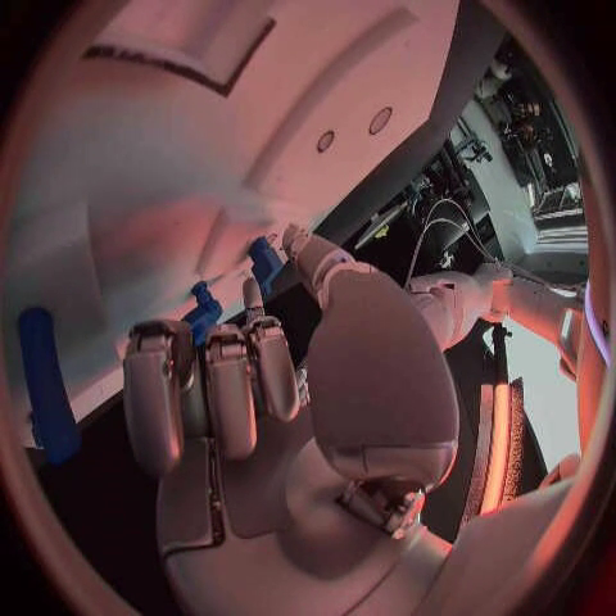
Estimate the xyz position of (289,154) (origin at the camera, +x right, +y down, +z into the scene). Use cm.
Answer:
(-0.8, -6.5, 7.8)

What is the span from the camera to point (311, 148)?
8.4 centimetres

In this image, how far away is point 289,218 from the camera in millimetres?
145

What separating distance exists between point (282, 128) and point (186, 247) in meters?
0.074

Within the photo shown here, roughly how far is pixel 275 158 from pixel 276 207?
42mm

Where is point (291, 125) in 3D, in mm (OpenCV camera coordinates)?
(-6, -70, 64)

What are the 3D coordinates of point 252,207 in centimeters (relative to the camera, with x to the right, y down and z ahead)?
(-3.2, -5.1, 9.9)

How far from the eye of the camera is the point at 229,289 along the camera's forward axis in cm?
19.1

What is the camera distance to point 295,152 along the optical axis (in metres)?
0.079

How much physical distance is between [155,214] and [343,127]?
0.108 meters

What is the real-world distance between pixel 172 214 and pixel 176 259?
3.2 centimetres

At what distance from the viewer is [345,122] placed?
0.079 meters

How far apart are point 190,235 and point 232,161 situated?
0.041 m

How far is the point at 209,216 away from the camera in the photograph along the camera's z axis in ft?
0.267

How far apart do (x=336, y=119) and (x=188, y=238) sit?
99 mm

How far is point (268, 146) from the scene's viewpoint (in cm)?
7.0

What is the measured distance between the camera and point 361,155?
0.414 feet

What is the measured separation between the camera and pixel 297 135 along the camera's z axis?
0.227 feet
